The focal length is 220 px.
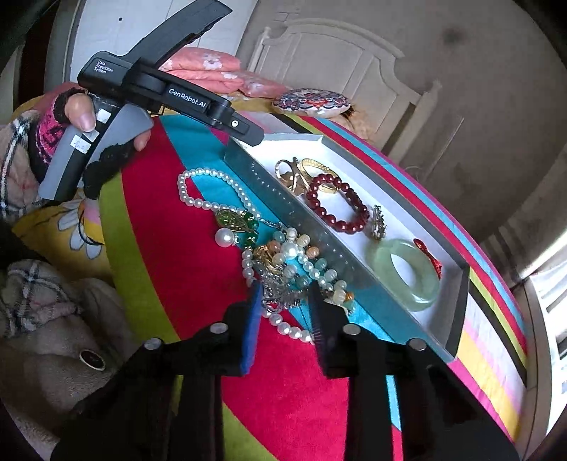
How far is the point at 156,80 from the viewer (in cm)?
9.7

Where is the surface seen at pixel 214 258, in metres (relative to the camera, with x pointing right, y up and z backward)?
(-0.049, -0.016, -0.146)

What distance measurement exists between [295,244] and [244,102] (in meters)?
1.123

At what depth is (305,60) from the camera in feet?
3.894

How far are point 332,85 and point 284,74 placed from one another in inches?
18.20

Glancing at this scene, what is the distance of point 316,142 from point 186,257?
10.55 inches

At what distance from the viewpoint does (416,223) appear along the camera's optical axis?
25.9 centimetres

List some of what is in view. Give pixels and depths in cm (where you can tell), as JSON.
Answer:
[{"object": "dark red bead bracelet", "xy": [337, 202]}, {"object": "green jade bangle", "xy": [408, 273]}, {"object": "pearl bracelet", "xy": [209, 188]}, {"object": "white floor", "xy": [423, 315], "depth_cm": 16.7}]

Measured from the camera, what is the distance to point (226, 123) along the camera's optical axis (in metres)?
0.147

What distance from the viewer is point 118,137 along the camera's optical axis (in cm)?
13.0

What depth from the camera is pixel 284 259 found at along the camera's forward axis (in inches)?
6.17

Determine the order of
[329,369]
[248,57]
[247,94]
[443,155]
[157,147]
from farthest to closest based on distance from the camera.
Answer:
[248,57] > [247,94] > [443,155] > [157,147] > [329,369]

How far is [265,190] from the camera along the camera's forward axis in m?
0.195

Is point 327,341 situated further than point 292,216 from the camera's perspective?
No

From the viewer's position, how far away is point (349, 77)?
1.040 m

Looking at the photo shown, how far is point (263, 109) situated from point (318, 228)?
1.053 metres

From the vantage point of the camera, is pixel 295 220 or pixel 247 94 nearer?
pixel 295 220

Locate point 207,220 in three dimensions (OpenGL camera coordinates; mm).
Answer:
(-62, 12, -168)
